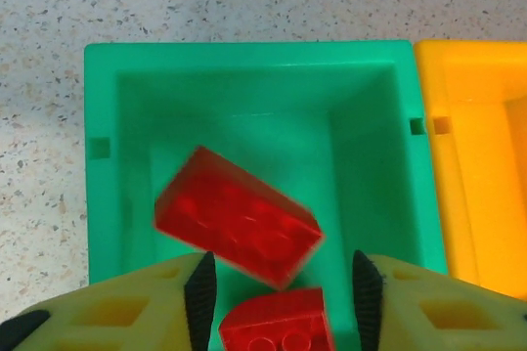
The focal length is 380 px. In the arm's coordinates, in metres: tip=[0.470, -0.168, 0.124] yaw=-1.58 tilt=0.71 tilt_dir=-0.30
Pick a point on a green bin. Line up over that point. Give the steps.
Green bin: at (113, 144)
Going straight down, the gripper lands at: (256, 254)
Gap right in the image ≈ -0.048 m
Gap up in the image ≈ 0.036 m
Image right, in the arm's axes = (cos(yaw), sin(yaw)) = (cos(-1.58), sin(-1.58)) = (-0.009, -1.000)
Image up, in the arm's axes = (-sin(yaw), cos(yaw)) = (1.000, -0.009)
Move = gap right · image right + gap up · image up = -0.048 · (-0.009, -1.000) + 0.036 · (1.000, -0.009) = (0.036, 0.048) m
Goal = tip + move = (0.470, -0.168) + (0.036, 0.048) = (0.506, -0.120) m
Distance to move = √(0.036² + 0.048²) = 0.060 m
Lined up already (within 0.02 m)? 0.060 ≥ 0.02, so no
